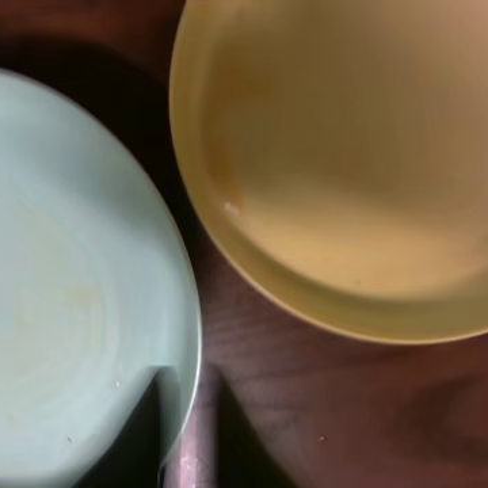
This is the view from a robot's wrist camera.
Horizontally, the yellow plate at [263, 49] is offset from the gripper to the right.
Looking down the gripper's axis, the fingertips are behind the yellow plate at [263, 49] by 124mm.
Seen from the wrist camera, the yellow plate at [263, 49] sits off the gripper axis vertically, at 68mm up.
